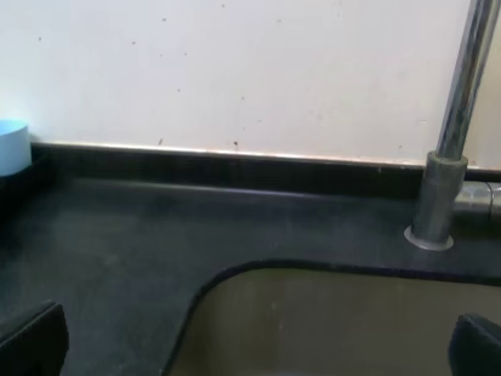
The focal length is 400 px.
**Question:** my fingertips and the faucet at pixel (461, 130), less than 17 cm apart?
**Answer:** No

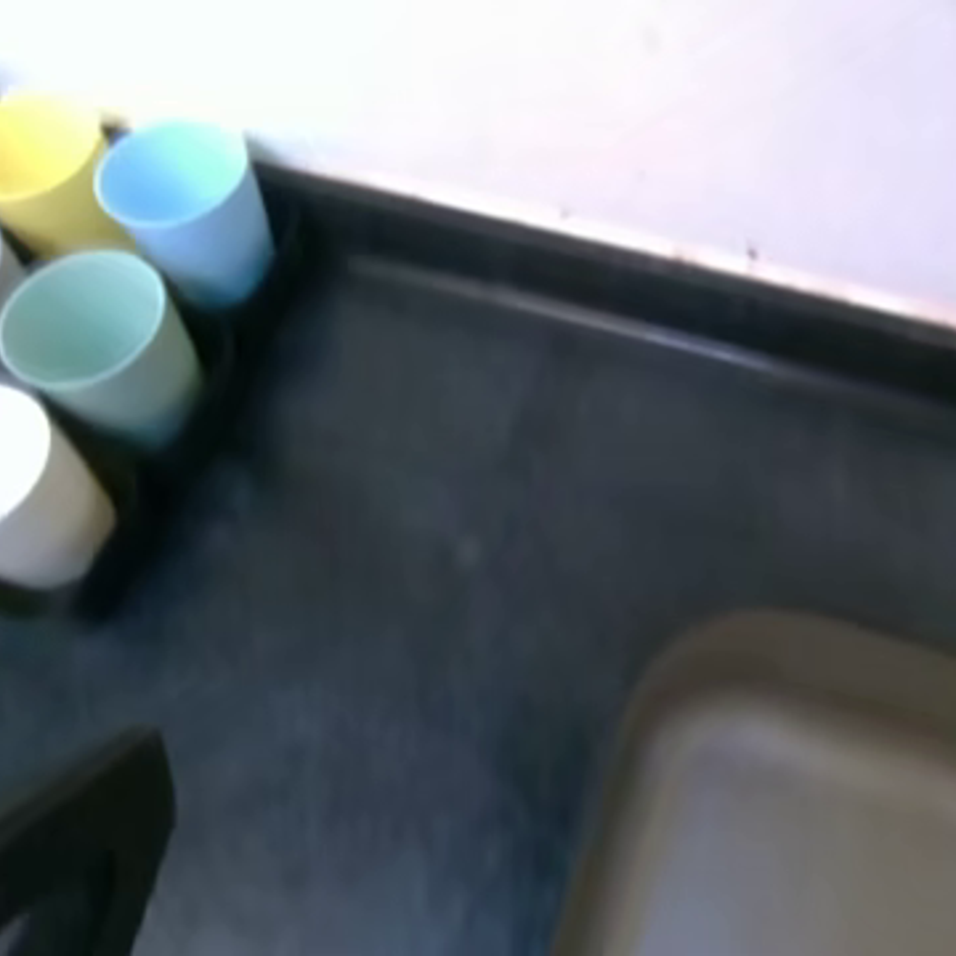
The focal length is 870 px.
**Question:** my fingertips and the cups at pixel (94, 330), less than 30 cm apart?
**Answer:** No

